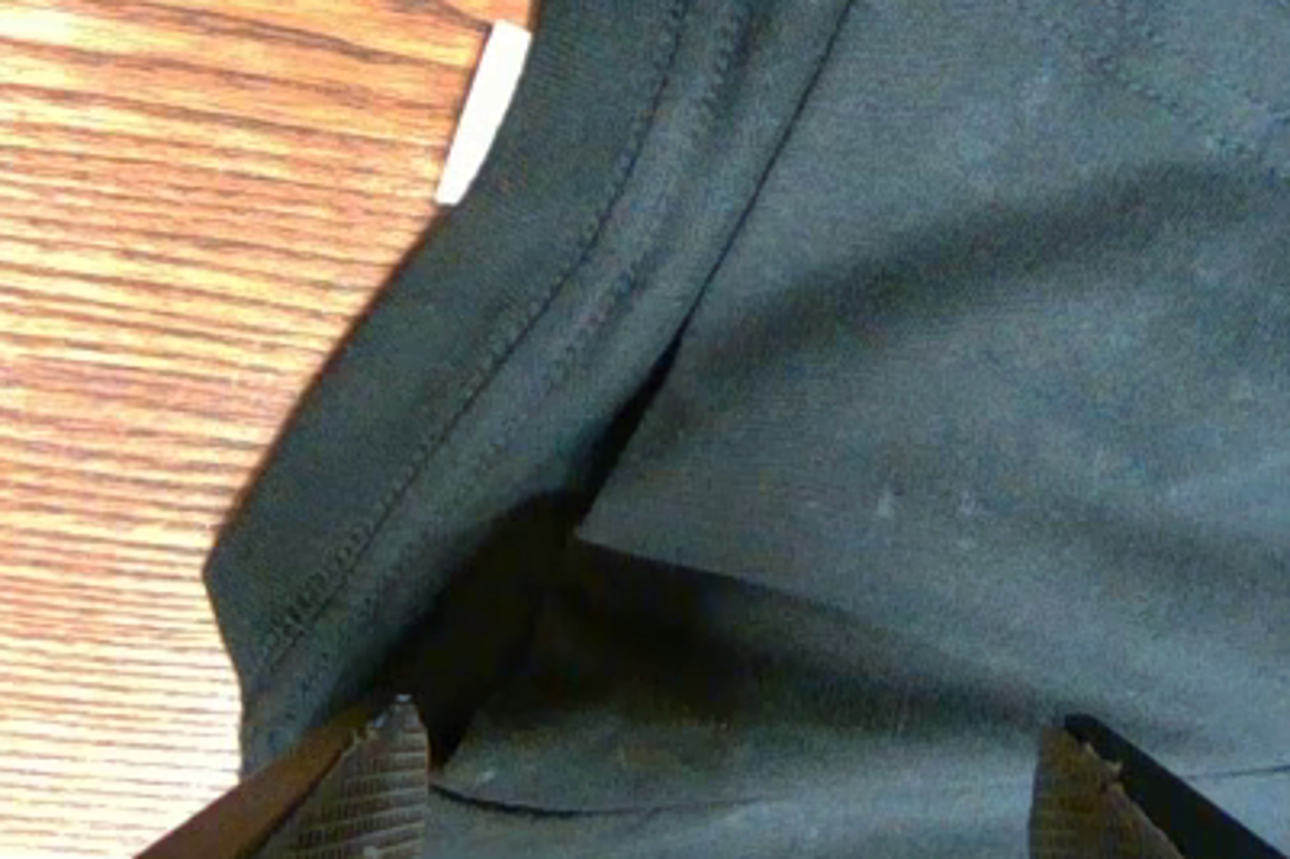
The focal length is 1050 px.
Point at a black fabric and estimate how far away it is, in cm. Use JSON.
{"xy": [1088, 284], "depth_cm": 16.0}
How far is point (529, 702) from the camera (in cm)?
17.1
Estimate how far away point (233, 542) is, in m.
0.161
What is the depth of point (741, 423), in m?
0.162
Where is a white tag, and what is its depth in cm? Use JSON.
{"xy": [500, 62], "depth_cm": 14.3}
